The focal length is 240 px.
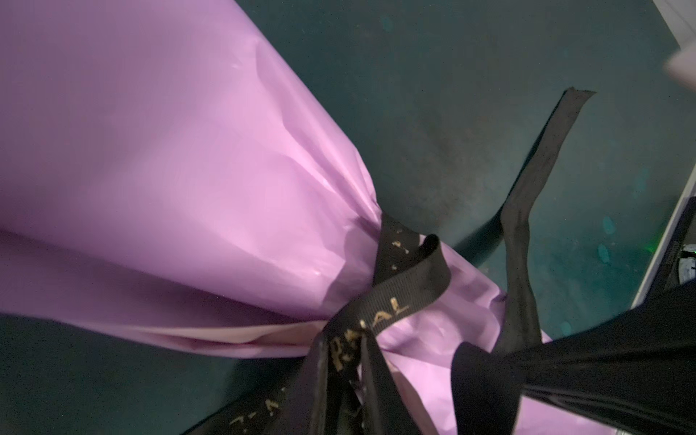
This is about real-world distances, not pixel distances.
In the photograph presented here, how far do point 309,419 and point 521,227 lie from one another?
22.2 cm

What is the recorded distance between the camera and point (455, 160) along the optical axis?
197 millimetres

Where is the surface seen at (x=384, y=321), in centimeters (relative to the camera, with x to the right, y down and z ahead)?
(1.6, 3.9, 9.5)

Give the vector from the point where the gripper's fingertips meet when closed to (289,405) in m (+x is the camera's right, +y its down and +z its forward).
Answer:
(-0.014, -0.003, -0.029)

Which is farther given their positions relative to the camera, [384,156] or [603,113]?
[603,113]

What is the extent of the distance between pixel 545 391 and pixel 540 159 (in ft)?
0.663

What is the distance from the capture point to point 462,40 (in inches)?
8.40

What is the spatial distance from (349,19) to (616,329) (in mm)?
219

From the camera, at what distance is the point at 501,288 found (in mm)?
193

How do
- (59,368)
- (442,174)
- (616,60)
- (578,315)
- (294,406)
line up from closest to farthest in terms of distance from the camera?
(294,406)
(59,368)
(442,174)
(578,315)
(616,60)

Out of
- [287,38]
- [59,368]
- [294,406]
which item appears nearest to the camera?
[294,406]

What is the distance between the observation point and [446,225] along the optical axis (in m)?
0.188

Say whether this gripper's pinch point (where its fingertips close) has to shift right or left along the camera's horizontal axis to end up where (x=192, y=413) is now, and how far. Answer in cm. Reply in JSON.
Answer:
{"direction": "left", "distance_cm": 7.9}

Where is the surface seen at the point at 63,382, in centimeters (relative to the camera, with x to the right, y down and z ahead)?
(-13.3, 7.5, 11.5)

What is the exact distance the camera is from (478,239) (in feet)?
0.639

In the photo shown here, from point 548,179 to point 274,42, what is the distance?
0.256 m

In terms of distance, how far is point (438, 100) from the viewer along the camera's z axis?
19.8 cm

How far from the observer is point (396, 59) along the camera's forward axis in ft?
0.626

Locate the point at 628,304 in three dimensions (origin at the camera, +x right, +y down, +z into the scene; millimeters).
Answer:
(279, 84, 239)

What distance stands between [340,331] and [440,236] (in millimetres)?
124

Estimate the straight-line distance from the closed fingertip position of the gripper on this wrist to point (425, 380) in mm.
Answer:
66

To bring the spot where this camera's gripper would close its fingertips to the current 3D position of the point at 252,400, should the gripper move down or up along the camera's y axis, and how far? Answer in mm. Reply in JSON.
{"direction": "down", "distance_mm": 45}

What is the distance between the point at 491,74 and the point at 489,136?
5.6 centimetres

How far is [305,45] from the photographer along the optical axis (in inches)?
6.70

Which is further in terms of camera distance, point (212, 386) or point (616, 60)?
point (616, 60)

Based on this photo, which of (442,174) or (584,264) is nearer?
(442,174)

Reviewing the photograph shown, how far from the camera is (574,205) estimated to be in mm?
232
